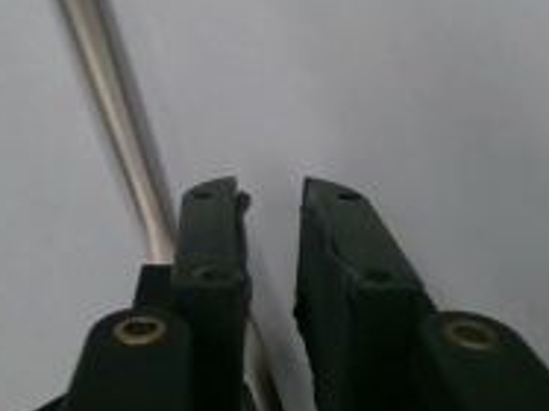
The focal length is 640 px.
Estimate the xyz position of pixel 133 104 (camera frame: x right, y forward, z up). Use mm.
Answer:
(-30, 133, 22)

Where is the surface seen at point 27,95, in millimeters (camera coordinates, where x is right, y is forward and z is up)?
(-53, 133, 24)

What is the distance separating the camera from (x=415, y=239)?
12.8 centimetres

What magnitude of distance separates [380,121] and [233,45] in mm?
35

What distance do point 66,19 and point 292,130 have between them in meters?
0.056

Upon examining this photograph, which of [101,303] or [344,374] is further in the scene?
[101,303]

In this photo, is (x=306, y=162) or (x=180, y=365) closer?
(x=180, y=365)

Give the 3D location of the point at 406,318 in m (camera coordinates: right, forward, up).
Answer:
(0.015, 0.074, -0.013)

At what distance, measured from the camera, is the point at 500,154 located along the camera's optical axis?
13.5cm

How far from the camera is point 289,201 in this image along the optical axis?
11.5 centimetres

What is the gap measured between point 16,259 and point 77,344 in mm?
22

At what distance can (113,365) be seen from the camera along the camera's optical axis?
62 millimetres

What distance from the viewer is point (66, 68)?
0.134 metres

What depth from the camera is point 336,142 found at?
134 millimetres

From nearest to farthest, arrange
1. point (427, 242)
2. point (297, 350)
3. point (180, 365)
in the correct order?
point (180, 365), point (297, 350), point (427, 242)

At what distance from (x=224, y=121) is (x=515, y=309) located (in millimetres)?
66

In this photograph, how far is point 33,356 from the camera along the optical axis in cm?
12.1

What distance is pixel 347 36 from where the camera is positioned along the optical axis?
139mm

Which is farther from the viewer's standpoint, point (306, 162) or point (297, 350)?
point (306, 162)

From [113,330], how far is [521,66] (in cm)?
10.8

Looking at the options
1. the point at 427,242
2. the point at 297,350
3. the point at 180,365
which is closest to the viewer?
the point at 180,365

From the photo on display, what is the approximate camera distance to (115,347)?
6.4 cm
